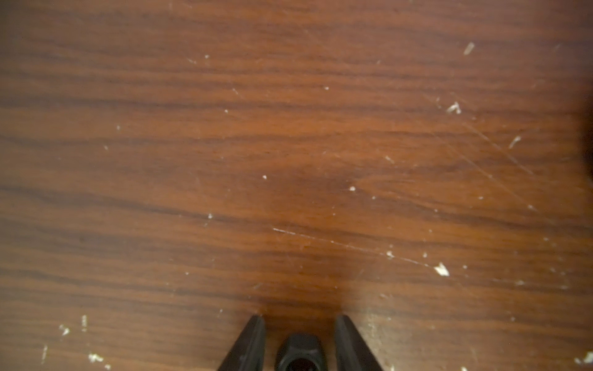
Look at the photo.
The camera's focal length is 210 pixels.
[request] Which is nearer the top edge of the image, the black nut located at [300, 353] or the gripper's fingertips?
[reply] the gripper's fingertips
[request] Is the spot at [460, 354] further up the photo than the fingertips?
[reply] no
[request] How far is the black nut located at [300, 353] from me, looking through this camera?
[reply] 82 millimetres
